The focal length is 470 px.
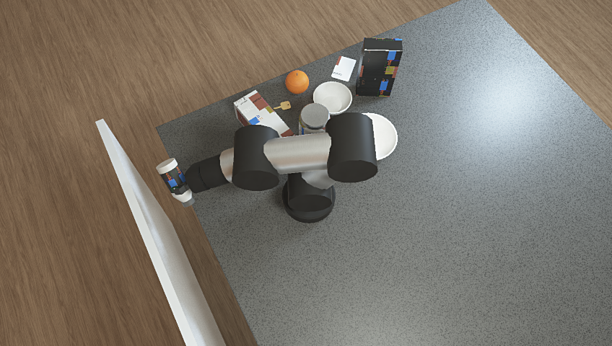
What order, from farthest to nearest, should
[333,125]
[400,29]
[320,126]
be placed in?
[400,29]
[320,126]
[333,125]

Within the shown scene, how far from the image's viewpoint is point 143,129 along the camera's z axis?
2.085 meters

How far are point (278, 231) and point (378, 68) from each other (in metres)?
0.511

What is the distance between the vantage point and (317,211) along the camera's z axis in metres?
1.183

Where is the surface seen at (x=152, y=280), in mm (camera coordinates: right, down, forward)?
(-577, 403, 1786)

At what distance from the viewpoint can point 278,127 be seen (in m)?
1.249

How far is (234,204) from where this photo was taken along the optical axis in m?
1.226

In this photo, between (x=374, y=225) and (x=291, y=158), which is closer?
(x=291, y=158)

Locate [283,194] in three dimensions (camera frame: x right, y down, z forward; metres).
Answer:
(-0.058, 0.056, 1.203)

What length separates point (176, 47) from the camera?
229.9cm

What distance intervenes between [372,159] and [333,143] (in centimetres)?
8.8

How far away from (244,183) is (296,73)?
0.440m

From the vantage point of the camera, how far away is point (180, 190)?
3.514 ft

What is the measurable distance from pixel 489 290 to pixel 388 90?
0.601 m

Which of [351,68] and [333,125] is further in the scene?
[351,68]

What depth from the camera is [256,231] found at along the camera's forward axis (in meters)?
1.194

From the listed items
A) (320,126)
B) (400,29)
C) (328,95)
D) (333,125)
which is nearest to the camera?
(333,125)

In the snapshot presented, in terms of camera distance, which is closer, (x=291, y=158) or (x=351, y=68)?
(x=291, y=158)

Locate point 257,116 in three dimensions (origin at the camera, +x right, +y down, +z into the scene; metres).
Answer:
(-0.130, -0.151, 1.263)

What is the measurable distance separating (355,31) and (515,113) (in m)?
1.185

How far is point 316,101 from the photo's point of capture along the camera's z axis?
4.433 feet

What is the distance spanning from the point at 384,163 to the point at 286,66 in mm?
1123

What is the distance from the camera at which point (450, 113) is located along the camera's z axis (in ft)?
4.479
